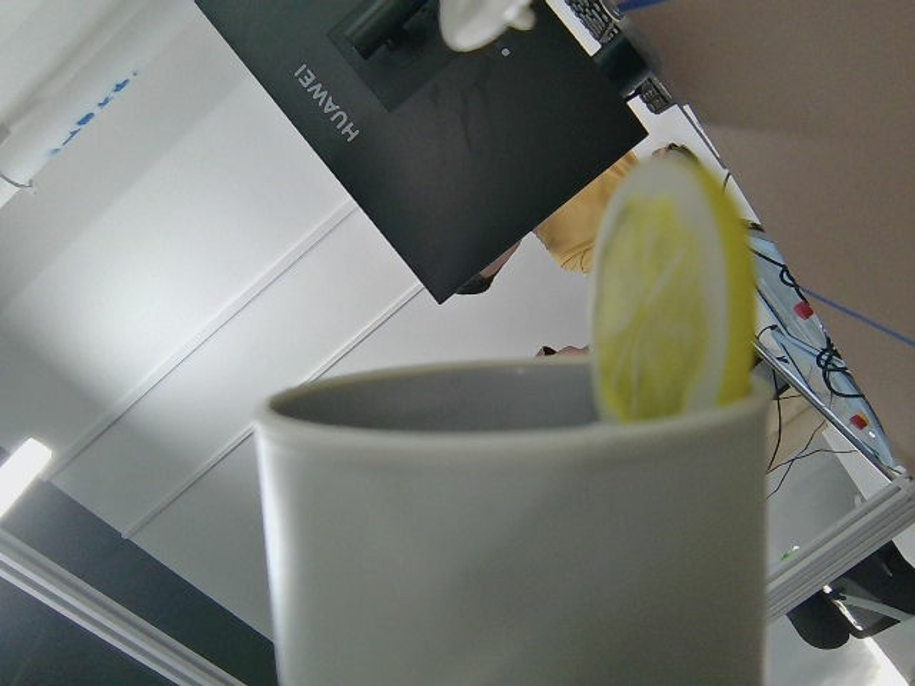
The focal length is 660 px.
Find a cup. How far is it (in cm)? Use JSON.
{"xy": [472, 532], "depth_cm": 10.2}
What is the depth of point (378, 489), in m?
0.103
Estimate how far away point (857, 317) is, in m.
0.721
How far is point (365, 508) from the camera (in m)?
0.105
